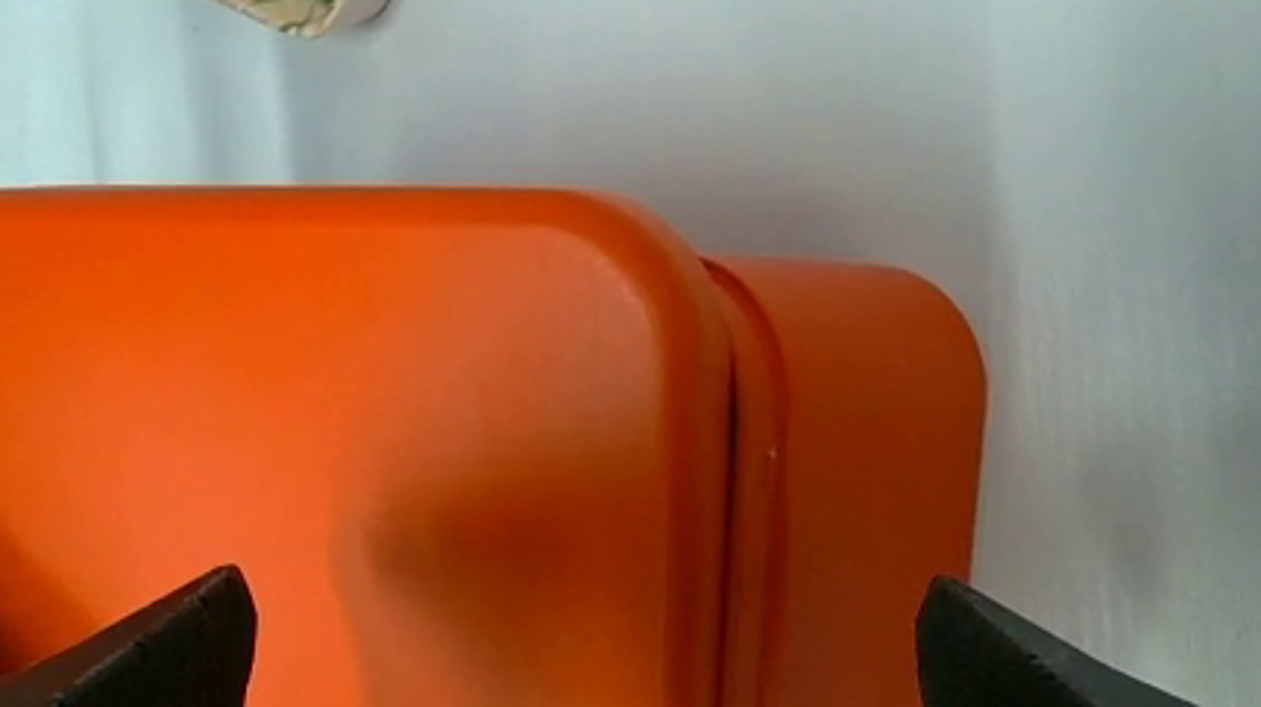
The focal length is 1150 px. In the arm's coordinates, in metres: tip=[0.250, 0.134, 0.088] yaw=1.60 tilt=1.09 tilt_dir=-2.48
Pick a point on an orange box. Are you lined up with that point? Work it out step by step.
Orange box: pixel (587, 508)
Where the gripper would land, going straight down: (581, 609)
Offset right in the image ~ 0.006 m
Offset up in the image ~ 0.015 m
Image right, in the arm's axes = (cos(yaw), sin(yaw)) = (cos(1.60), sin(1.60)) = (-0.029, 1.000)
Image up, in the arm's axes = (-sin(yaw), cos(yaw)) = (-1.000, -0.029)
Move = offset right * image right + offset up * image up = 0.006 * (-0.029, 1.000) + 0.015 * (-1.000, -0.029) = (-0.015, 0.006) m
Target = tip + move = (0.250, 0.134) + (-0.015, 0.006) = (0.235, 0.140) m
Distance to move = sqrt((-0.015)**2 + 0.006**2) = 0.016 m
Lined up (within 0.02 m)? 0.016 < 0.02, so yes
